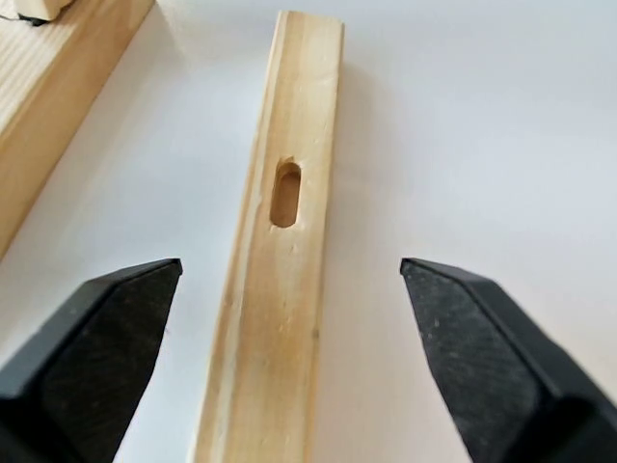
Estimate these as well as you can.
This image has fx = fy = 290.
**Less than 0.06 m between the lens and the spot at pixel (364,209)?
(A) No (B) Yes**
(A)

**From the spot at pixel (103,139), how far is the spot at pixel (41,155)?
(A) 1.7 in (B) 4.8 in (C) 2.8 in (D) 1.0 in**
(D)

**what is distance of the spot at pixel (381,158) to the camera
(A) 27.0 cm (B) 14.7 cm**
(B)

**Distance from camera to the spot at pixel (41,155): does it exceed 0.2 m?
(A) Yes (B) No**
(B)

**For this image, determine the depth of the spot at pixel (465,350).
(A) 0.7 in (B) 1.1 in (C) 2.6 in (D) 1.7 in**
(C)

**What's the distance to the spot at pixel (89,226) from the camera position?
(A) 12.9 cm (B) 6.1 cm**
(A)

